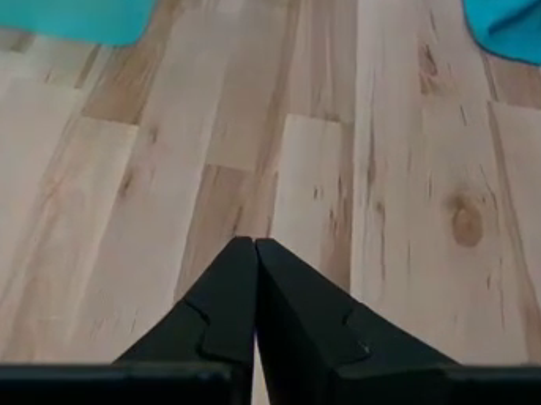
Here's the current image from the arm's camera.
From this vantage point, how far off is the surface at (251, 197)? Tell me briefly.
Depth: 29.6 centimeters.
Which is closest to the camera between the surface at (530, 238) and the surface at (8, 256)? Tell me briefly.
Pretty sure it's the surface at (8, 256).
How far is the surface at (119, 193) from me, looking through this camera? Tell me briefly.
I'd estimate 28.5 centimeters.
